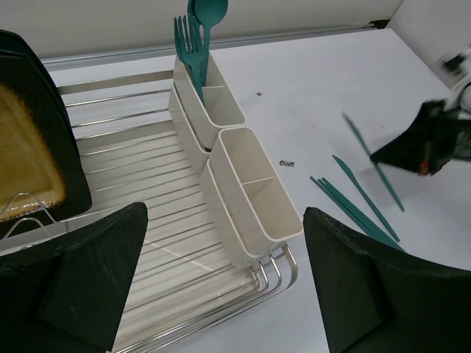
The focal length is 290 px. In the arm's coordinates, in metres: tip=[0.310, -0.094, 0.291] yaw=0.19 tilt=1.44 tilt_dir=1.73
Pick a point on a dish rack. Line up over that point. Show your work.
Dish rack: at (188, 290)
Where the gripper would land: (190, 297)
Offset right in the picture ≈ -0.004 m
Offset up in the picture ≈ 0.008 m
Picture right, in the arm's axes = (cos(yaw), sin(yaw)) = (cos(0.19), sin(0.19)) = (0.982, 0.189)
Picture up, in the arm's axes = (-sin(yaw), cos(yaw)) = (-0.189, 0.982)
Move = offset right * picture right + offset up * picture up = -0.004 * (0.982, 0.189) + 0.008 * (-0.189, 0.982) = (-0.005, 0.007) m
Goal = tip + move = (0.310, -0.094) + (-0.005, 0.007) = (0.305, -0.087) m
Length of the move = sqrt((-0.005)^2 + 0.007^2) = 0.009 m
Lined up before the move (within 0.02 m)? 0.009 < 0.02, so yes
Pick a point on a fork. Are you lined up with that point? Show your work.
Fork: at (188, 45)
Where the gripper would land: (190, 297)
Offset right in the picture ≈ -0.034 m
Offset up in the picture ≈ 0.207 m
Picture right, in the arm's axes = (cos(yaw), sin(yaw)) = (cos(0.19), sin(0.19)) = (0.982, 0.189)
Picture up, in the arm's axes = (-sin(yaw), cos(yaw)) = (-0.189, 0.982)
Move = offset right * picture right + offset up * picture up = -0.034 * (0.982, 0.189) + 0.207 * (-0.189, 0.982) = (-0.073, 0.197) m
Goal = tip + move = (0.310, -0.094) + (-0.073, 0.197) = (0.237, 0.103) m
Length of the move = sqrt((-0.073)^2 + 0.197^2) = 0.210 m
Lined up (within 0.02 m)? 0.210 >= 0.02, so no
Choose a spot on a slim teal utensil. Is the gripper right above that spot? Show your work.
Slim teal utensil: at (339, 161)
Where the gripper would land: (190, 297)
Offset right in the picture ≈ 0.259 m
Offset up in the picture ≈ 0.254 m
Picture right, in the arm's axes = (cos(yaw), sin(yaw)) = (cos(0.19), sin(0.19)) = (0.982, 0.189)
Picture up, in the arm's axes = (-sin(yaw), cos(yaw)) = (-0.189, 0.982)
Move = offset right * picture right + offset up * picture up = 0.259 * (0.982, 0.189) + 0.254 * (-0.189, 0.982) = (0.206, 0.298) m
Goal = tip + move = (0.310, -0.094) + (0.206, 0.298) = (0.516, 0.204) m
Length of the move = sqrt(0.206^2 + 0.298^2) = 0.362 m
Lined up (within 0.02 m)? 0.362 >= 0.02, so no
